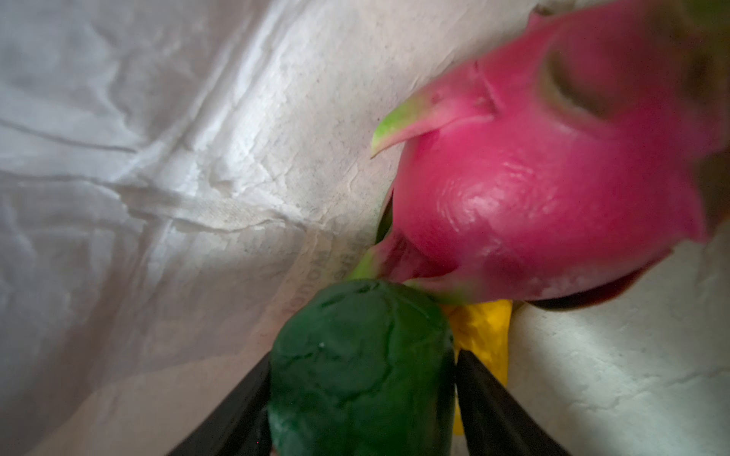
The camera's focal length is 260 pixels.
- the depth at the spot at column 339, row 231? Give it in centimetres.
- 14.1 centimetres
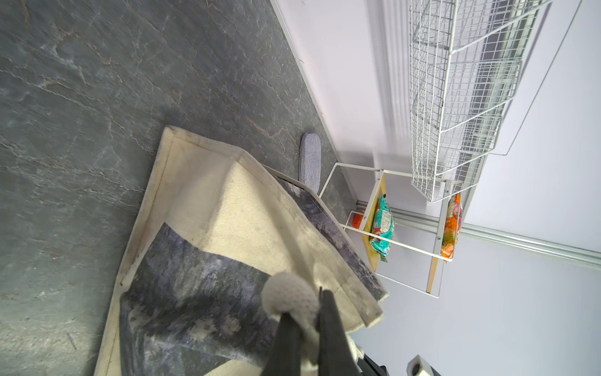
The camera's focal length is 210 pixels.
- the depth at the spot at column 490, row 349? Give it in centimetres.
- 64.5 centimetres
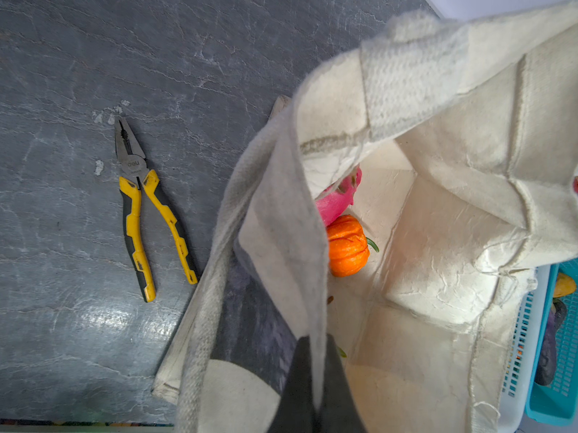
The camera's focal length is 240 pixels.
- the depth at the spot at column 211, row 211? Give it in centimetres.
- 30.4 centimetres
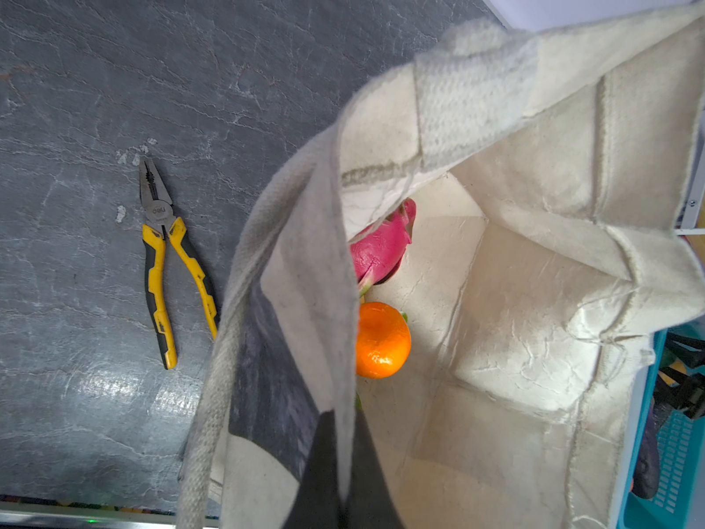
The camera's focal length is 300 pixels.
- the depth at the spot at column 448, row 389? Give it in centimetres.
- 33.1 centimetres
